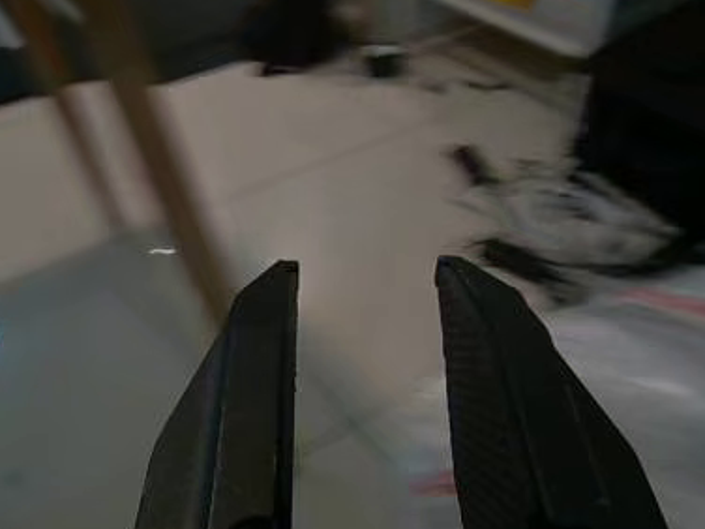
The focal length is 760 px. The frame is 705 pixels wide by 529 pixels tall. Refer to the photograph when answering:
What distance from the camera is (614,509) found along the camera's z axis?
0.07 metres

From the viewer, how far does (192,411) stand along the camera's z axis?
0.08 m

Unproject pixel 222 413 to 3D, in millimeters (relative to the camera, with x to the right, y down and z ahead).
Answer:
(-13, 15, 78)

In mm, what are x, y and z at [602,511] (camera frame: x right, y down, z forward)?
(22, 22, 72)

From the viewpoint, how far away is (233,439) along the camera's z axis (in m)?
0.07

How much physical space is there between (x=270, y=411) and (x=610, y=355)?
687 mm

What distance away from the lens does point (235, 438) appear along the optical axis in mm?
75

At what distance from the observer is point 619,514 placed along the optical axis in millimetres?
72

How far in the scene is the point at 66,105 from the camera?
1.23m

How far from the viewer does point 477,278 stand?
4.17 inches

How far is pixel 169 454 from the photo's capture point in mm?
78

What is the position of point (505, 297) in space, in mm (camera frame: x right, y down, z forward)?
(20, 4, 102)

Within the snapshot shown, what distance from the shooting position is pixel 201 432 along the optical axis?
0.08 m
